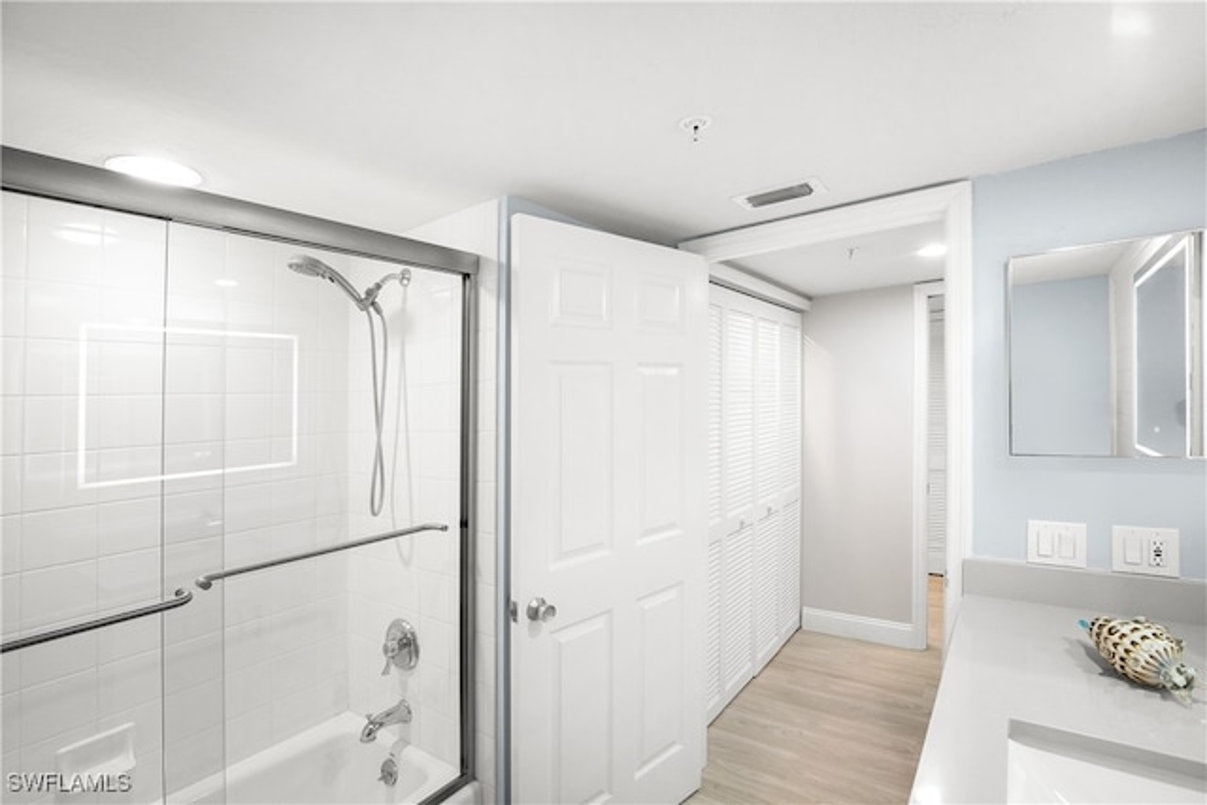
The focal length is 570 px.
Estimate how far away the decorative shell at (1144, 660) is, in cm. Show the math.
Edge pixels: (1080, 627), (1196, 673)
Real size ≈ 25.3 cm
Size in pixels = sqrt((1196 - 1080)^2 + (673 - 627)^2) = 125 px
Distance from the camera = focal length * real size / size in pixels = 570 * 25.3 / 125 = 115.4 cm
